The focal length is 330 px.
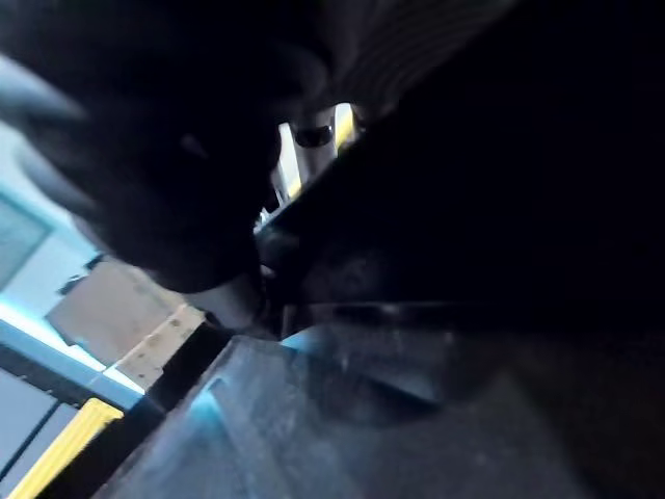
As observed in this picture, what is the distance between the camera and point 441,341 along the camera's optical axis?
0.339 feet

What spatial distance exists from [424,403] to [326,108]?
0.294 feet

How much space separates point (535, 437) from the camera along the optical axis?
77mm

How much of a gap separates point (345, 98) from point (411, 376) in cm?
8.5

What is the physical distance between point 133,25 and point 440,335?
0.10 metres

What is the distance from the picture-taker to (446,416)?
9.3cm

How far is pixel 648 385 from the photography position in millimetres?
66

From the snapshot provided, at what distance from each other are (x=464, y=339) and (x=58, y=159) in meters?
0.11

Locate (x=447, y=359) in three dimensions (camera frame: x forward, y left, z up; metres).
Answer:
(0.100, -0.040, -0.029)

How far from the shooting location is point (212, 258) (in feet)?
0.25

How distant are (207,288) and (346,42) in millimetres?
63

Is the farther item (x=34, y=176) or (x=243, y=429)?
(x=243, y=429)

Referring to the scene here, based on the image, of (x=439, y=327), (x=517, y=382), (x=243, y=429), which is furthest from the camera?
(x=243, y=429)

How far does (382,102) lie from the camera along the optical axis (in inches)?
3.01

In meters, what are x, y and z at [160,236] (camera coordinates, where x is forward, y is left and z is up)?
(0.071, 0.034, 0.006)

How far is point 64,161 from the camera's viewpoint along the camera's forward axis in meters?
0.06

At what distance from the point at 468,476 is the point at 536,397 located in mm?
26

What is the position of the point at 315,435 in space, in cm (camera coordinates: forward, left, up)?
(11.3, 0.1, -5.9)

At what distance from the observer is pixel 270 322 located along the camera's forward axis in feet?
0.49

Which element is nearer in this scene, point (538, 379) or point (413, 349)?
point (538, 379)

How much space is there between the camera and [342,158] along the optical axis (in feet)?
0.29

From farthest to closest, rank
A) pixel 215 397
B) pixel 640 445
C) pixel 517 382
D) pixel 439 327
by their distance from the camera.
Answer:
pixel 215 397 → pixel 439 327 → pixel 517 382 → pixel 640 445
